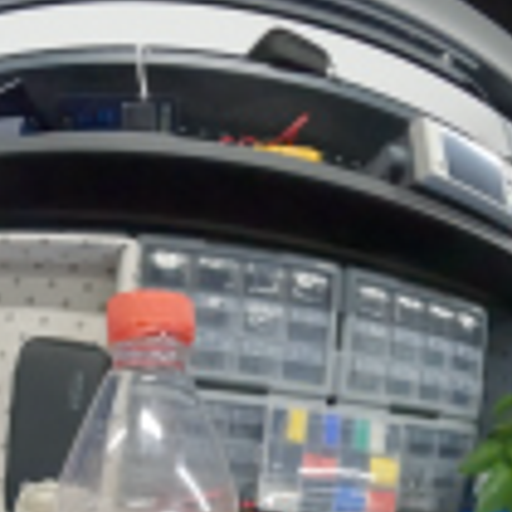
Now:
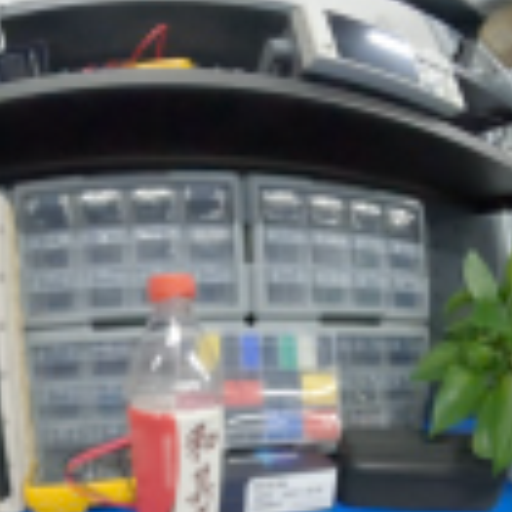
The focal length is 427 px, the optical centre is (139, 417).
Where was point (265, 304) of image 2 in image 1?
[346, 389]
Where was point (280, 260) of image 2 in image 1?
[364, 350]
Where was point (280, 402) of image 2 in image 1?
[350, 479]
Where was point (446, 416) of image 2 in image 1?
[487, 506]
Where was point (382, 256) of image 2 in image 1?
[448, 356]
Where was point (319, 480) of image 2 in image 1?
out of view
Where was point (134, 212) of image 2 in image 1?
[245, 284]
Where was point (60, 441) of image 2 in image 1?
hidden
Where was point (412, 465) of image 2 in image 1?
out of view
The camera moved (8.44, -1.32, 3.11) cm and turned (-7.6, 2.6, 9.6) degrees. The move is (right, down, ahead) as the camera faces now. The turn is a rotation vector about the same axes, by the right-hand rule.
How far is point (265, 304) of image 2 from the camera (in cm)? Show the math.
In image 1: (346, 389)
Lens distortion: too large to triangulate
Depth: about 49.7 cm
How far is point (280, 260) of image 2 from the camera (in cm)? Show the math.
In image 1: (364, 350)
Lens distortion: too large to triangulate
Depth: about 48.2 cm
